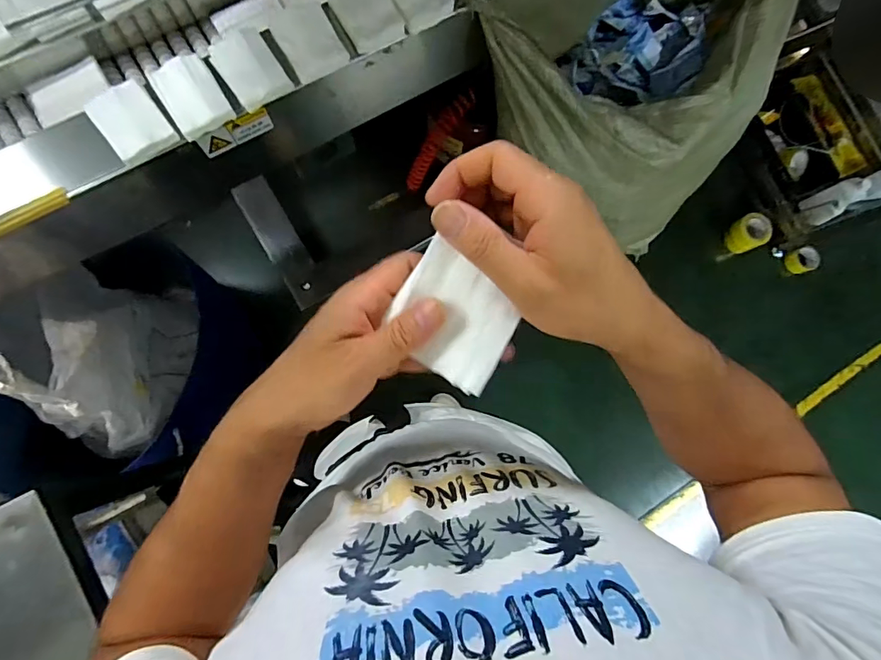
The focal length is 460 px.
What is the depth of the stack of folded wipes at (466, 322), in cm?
28.8
